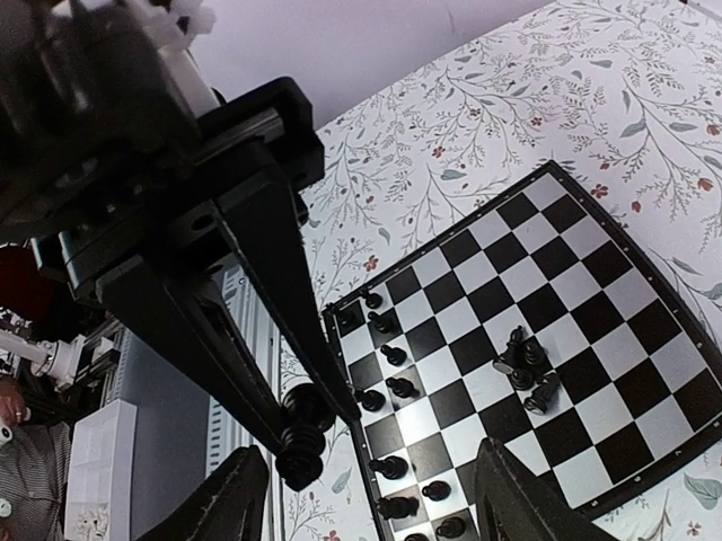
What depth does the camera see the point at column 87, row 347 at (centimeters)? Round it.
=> It's roughly 85 centimeters from the lens.
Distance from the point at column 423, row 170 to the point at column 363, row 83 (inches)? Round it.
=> About 12 inches, straight-line.
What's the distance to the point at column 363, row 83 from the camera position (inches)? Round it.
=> I'd say 26 inches.
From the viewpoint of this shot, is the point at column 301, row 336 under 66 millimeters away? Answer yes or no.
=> no
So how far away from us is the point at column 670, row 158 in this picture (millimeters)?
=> It's about 270 millimeters away.
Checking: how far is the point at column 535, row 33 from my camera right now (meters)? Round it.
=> It's 0.47 meters away.
